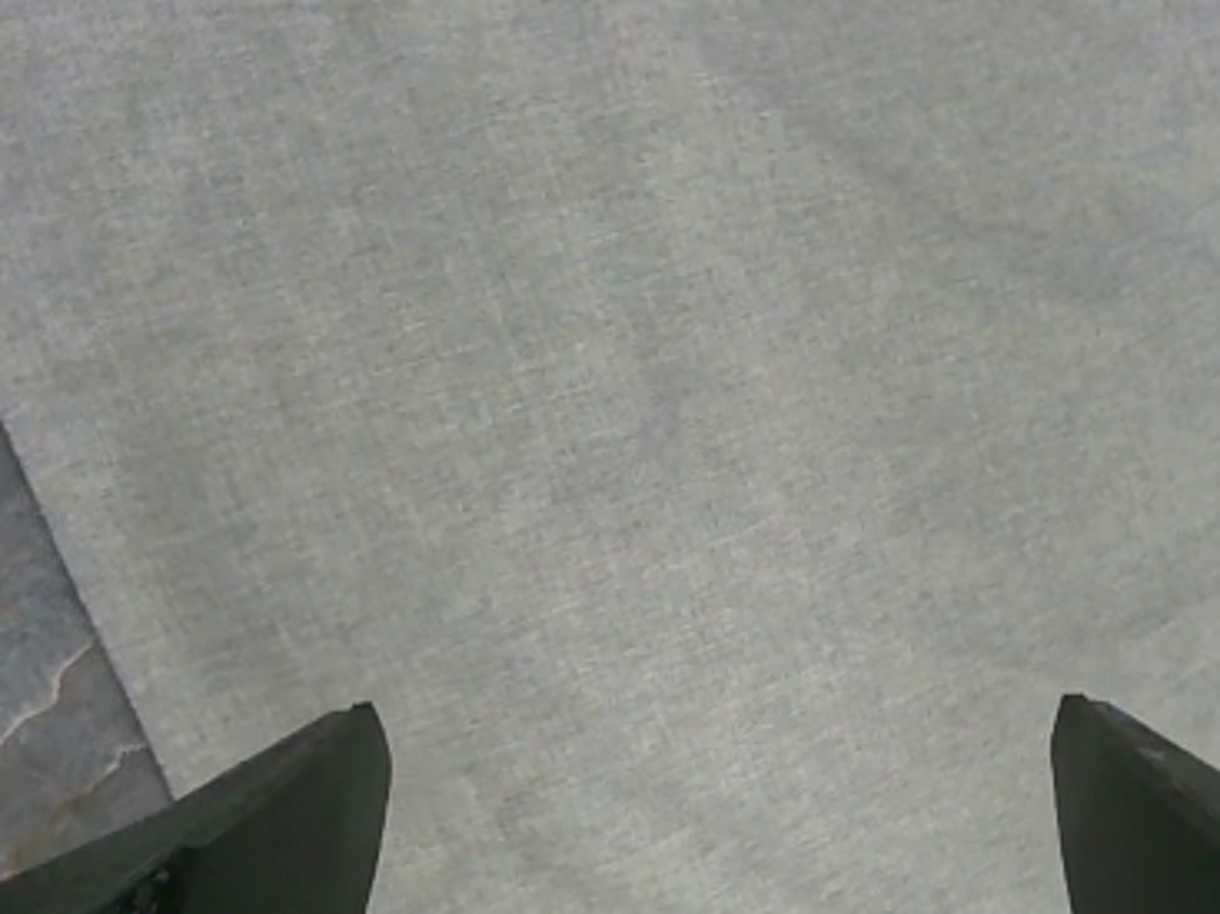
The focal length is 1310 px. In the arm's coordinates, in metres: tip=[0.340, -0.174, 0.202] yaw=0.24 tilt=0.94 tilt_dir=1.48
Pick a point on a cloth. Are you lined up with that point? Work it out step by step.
Cloth: pixel (699, 284)
Where the gripper would land if lowered vertically: (416, 638)
Error right in the picture ≈ 0.076 m
Error up in the picture ≈ 0.093 m
Picture right, in the arm's axes = (cos(yaw), sin(yaw)) = (cos(0.24), sin(0.24)) = (0.971, 0.238)
Picture up, in the arm's axes = (-sin(yaw), cos(yaw)) = (-0.238, 0.971)
Move = error right × picture right + error up × picture up = 0.076 × (0.971, 0.238) + 0.093 × (-0.238, 0.971) = (0.052, 0.108) m
Goal = tip + move = (0.340, -0.174) + (0.052, 0.108) = (0.392, -0.066) m
Distance to move = √(0.052² + 0.108²) = 0.120 m
Lined up (within 0.02 m)? 0.120 ≥ 0.02, so no
